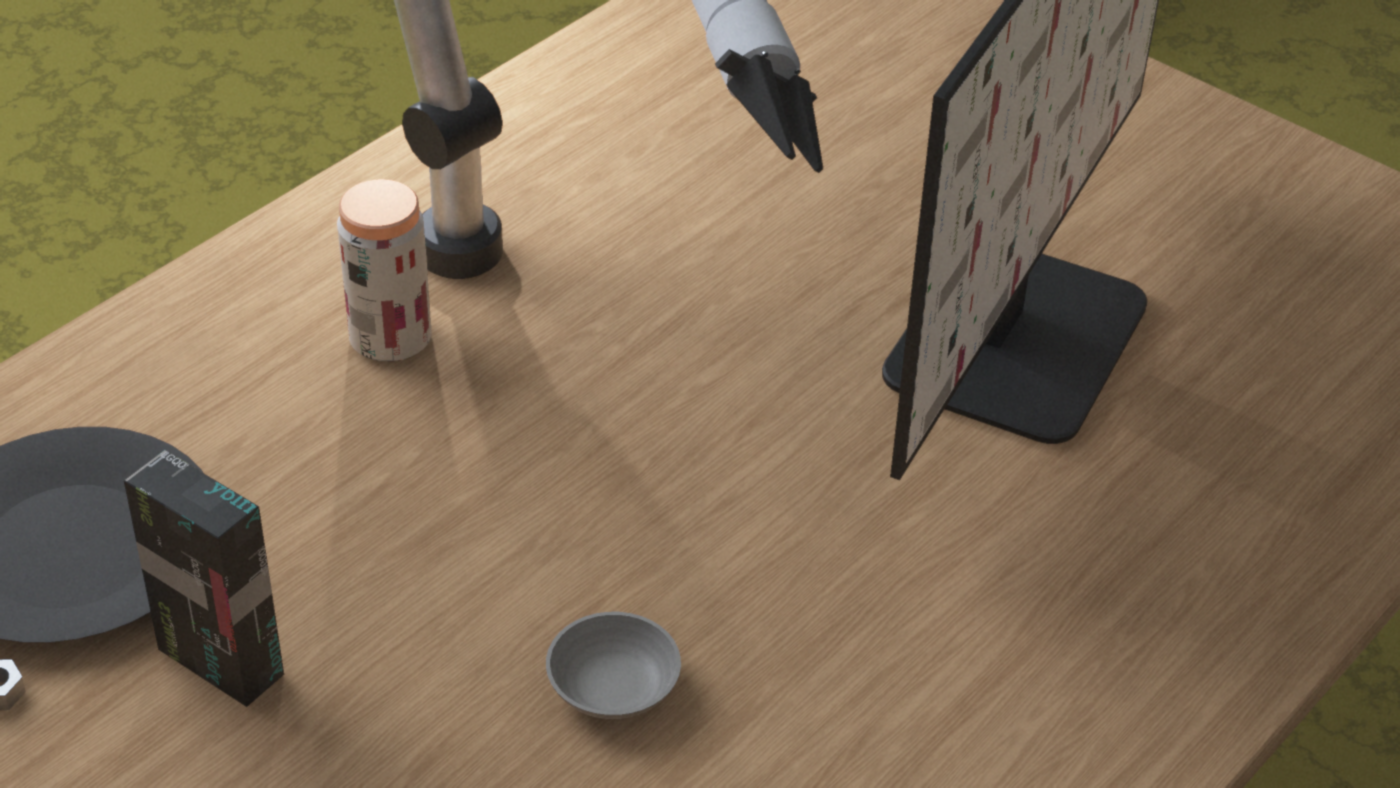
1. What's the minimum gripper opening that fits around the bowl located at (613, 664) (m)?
0.10 m
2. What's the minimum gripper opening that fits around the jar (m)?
0.07 m
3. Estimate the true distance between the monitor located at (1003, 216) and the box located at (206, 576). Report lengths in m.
0.64 m
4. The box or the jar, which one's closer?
the box
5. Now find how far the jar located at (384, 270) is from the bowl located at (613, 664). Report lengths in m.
0.39 m
